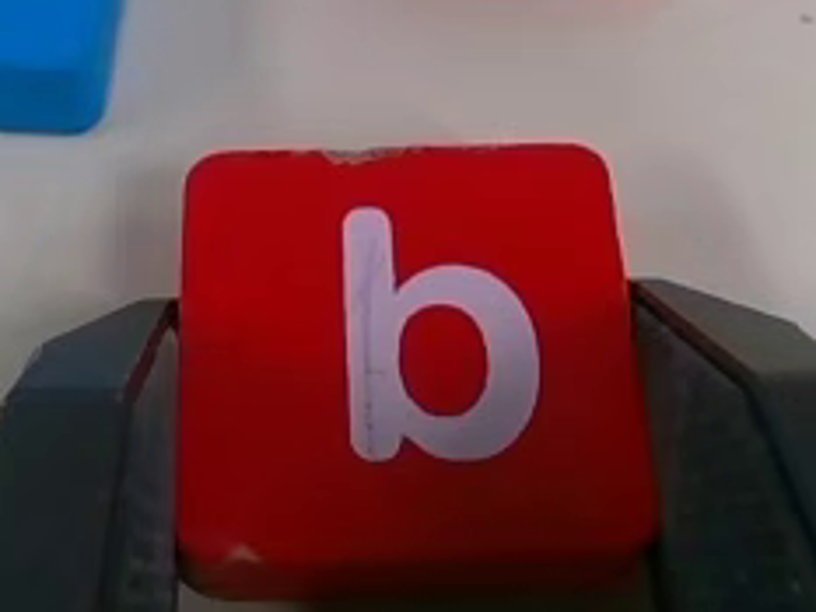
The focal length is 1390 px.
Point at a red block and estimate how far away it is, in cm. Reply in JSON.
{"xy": [408, 358], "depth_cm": 9.3}
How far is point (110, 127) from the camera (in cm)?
11.3
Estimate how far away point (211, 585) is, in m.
0.091
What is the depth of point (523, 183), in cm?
9.9
